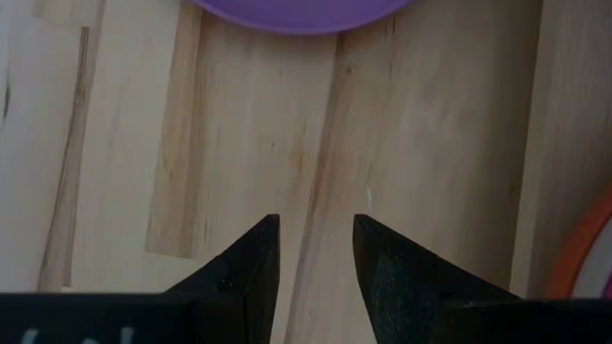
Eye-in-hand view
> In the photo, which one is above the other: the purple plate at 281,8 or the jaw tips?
The purple plate at 281,8
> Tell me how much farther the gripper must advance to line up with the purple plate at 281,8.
10.6 centimetres
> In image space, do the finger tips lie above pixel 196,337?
Yes
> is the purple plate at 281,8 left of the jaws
Yes
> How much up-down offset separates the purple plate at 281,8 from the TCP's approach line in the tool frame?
7.8 centimetres up
